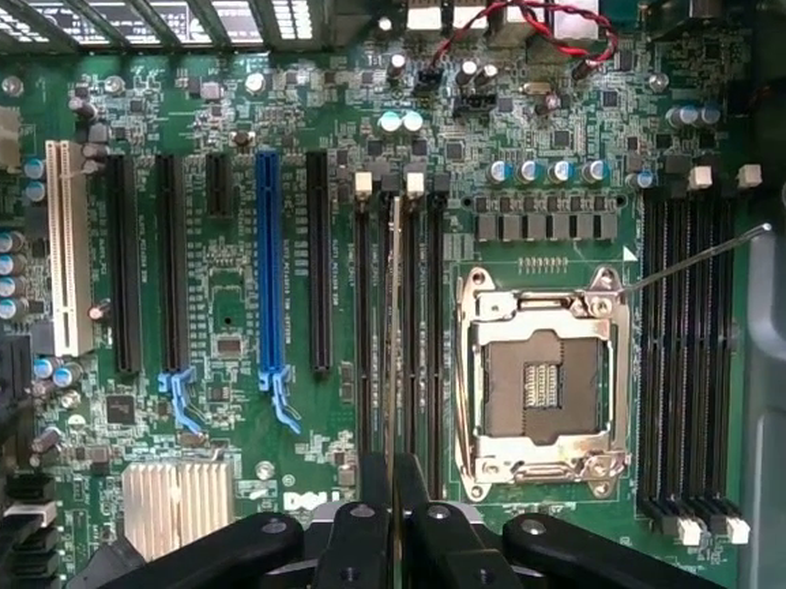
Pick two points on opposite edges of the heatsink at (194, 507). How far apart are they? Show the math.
Physical span ≈ 4.6 cm
Opposite edges: (124, 511), (233, 505)
Apparent span = √((233 - 124)² + (511 - 505)²) = 109 px
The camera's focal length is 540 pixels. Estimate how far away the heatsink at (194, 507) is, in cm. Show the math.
Depth = focal length · physical span / apparent span = 540 · 4.6 / 109 = 22.8 cm
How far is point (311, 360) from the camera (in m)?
0.229
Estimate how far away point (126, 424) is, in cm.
23.2
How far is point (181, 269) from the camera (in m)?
0.228
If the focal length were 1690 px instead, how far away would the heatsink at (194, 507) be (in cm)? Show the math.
Depth = focal length · physical span / apparent span = 1690 · 4.6 / 109 = 71.3 cm
